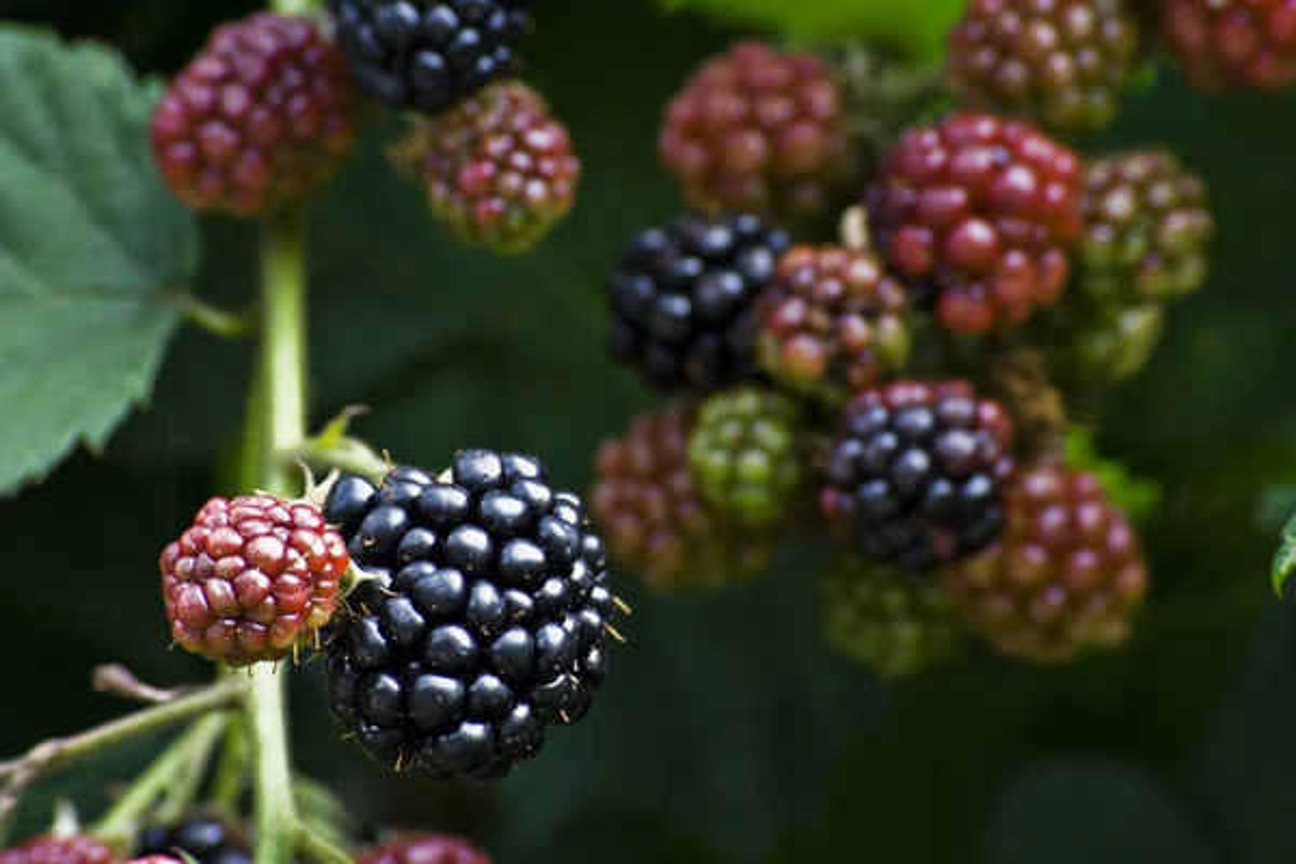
Of the blackberry @ (467,614) and the green leaf @ (1111,476), nearest the camera position is the blackberry.
In reality, the blackberry @ (467,614) is 2.1 cm wide.
The image puts the green stem @ (163,776) at a depth of 21.7 cm.
